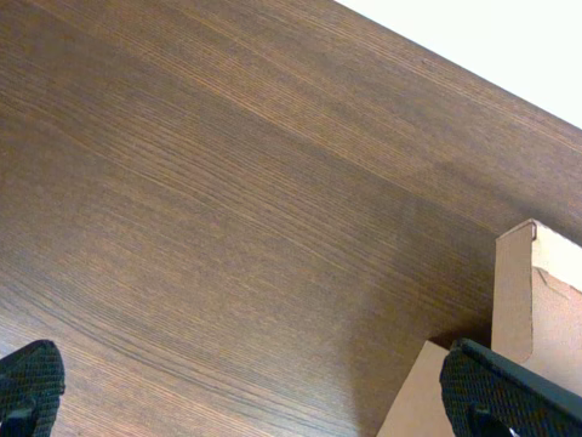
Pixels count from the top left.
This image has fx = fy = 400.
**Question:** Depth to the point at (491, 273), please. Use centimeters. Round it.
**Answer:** 43 centimeters

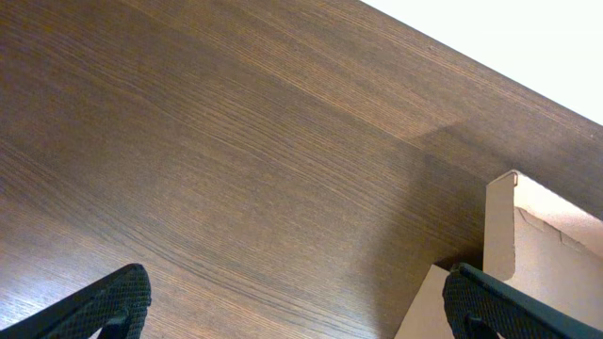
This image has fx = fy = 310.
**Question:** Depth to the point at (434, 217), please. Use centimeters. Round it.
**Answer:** 41 centimeters

